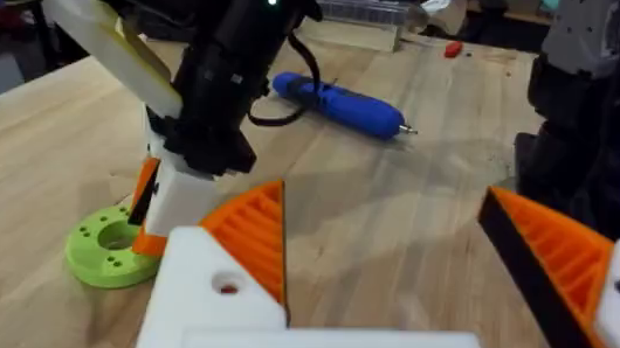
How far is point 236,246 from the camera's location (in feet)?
0.492

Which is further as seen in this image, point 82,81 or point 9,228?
point 82,81

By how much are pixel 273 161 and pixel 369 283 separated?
0.202 m

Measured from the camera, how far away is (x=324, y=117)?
0.610 metres

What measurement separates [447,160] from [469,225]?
120 mm

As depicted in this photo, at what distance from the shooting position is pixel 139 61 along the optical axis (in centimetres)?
24.7

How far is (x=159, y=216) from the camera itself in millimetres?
298

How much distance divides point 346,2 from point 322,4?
0.049 meters

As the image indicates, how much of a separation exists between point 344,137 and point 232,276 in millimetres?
448

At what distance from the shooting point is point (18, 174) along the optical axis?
447 millimetres

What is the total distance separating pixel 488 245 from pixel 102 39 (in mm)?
371

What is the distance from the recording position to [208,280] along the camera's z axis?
0.420 ft

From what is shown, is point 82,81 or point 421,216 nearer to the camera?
point 421,216

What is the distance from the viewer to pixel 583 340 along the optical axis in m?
0.137

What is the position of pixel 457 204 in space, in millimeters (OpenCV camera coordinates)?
(158, 33, 466)

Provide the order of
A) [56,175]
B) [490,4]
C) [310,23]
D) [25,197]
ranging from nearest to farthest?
[25,197]
[56,175]
[310,23]
[490,4]

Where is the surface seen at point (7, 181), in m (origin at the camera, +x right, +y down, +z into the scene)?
(-0.324, 0.008, 0.437)

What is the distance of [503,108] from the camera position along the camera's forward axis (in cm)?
67.5

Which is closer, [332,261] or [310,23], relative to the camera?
[332,261]

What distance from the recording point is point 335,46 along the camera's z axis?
858mm

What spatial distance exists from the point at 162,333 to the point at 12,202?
396 millimetres

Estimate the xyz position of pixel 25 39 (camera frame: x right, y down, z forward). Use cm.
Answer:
(-144.4, -68.6, 208.2)

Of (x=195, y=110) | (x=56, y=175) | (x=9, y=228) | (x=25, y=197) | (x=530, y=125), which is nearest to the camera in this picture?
(x=195, y=110)
